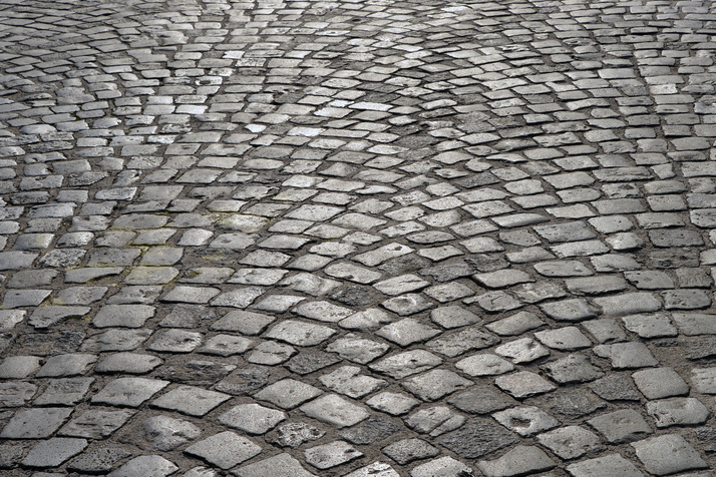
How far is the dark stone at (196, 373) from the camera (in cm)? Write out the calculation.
Edge pixels: (157, 369), (233, 369)
True span ≈ 29.5 cm
Span in pixels = 233 − 157 = 76 px
Focal length ≈ 900 px
Depth = focal length × true span ÷ span in pixels = 900 × 29.5 ÷ 76 = 349.3 cm
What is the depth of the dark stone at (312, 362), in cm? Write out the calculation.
Edge pixels: (290, 370), (335, 354)
True span ≈ 18.9 cm
Span in pixels = √((335 − 290)² + (370 − 354)²) = 48 px
Depth = focal length × true span ÷ span in pixels = 900 × 18.9 ÷ 48 = 354.4 cm
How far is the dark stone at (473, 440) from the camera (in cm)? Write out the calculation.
Edge pixels: (439, 442), (517, 437)
True span ≈ 27.6 cm
Span in pixels = √((517 − 439)² + (442 − 437)²) = 78 px
Depth = focal length × true span ÷ span in pixels = 900 × 27.6 ÷ 78 = 318.5 cm
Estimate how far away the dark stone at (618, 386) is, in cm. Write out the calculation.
Edge pixels: (590, 388), (634, 387)
True span ≈ 16.7 cm
Span in pixels = √((634 − 590)² + (388 − 387)²) = 44 px
Depth = focal length × true span ÷ span in pixels = 900 × 16.7 ÷ 44 = 341.6 cm
